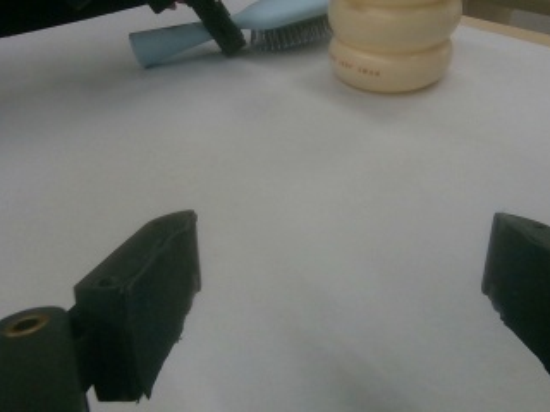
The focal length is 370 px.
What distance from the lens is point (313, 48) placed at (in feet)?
1.225

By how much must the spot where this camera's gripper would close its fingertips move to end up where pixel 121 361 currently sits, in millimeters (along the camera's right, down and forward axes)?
(-45, 21, -44)

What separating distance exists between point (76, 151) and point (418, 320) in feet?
0.819

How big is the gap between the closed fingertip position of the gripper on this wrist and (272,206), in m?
0.108

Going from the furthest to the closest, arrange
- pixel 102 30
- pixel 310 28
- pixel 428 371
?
pixel 102 30, pixel 310 28, pixel 428 371

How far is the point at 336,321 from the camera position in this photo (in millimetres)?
161

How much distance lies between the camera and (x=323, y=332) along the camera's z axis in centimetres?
15.9

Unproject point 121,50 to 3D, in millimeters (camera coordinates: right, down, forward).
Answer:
(-160, -164, 406)

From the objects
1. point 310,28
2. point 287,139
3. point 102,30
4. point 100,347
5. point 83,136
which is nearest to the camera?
point 100,347

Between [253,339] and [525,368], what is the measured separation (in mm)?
110

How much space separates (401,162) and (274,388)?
15.7 cm

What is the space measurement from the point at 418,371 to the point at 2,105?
37.7cm

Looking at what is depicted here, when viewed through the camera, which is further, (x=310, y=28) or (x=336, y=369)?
(x=310, y=28)

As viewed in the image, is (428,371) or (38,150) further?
(38,150)

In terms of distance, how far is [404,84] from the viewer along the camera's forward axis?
0.935ft

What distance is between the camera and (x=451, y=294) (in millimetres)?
164

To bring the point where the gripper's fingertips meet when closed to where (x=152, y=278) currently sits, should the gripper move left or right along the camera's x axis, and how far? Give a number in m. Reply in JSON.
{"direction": "left", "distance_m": 0.042}

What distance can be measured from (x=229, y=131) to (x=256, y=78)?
0.086 meters

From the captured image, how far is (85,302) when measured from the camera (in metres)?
0.065

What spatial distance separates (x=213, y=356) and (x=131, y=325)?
0.328ft

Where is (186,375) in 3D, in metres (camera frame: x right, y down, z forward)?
(-0.035, 0.068, 0.153)

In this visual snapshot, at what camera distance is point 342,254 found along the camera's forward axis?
0.187m

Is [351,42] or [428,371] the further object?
[351,42]

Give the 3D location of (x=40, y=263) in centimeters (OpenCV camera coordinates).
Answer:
(-12.1, 3.0, 20.4)

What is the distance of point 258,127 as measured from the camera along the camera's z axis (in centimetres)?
27.8

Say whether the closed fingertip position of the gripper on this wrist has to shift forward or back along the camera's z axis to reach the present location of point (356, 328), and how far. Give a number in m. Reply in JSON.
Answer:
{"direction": "forward", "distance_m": 0.047}

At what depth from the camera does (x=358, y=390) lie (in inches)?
5.52
